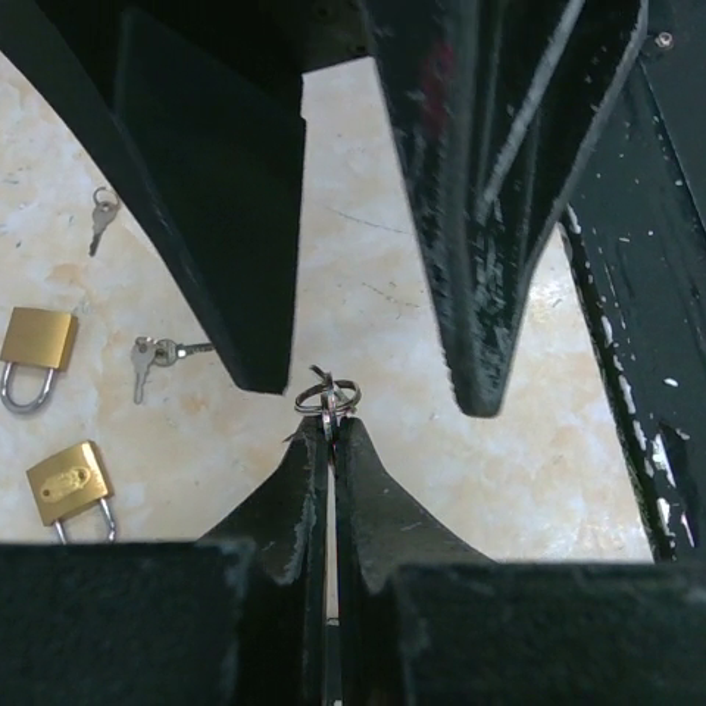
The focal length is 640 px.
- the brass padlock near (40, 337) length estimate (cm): 5.8
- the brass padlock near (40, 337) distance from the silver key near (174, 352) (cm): 7.3
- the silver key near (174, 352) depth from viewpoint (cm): 34.4
